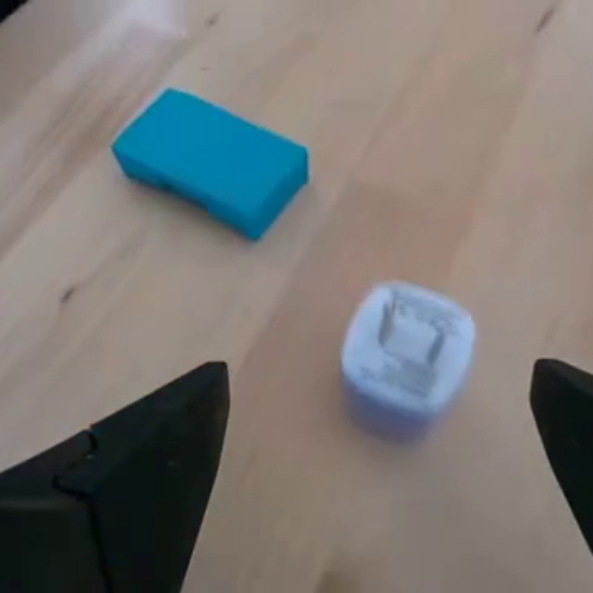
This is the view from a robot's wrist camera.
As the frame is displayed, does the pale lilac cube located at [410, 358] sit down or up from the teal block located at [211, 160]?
down
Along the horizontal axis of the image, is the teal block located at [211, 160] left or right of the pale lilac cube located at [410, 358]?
left
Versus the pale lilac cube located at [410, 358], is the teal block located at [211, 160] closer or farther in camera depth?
farther
